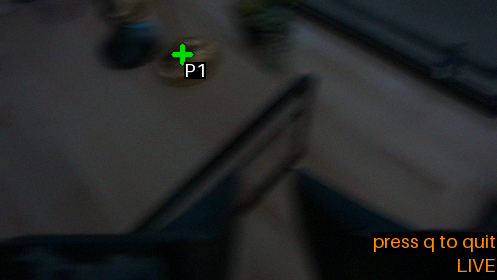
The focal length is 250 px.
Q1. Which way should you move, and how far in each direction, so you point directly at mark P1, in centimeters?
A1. 7.7cm to the left and 4.5cm up

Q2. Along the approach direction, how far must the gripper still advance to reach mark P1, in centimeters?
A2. roughly 17.7cm

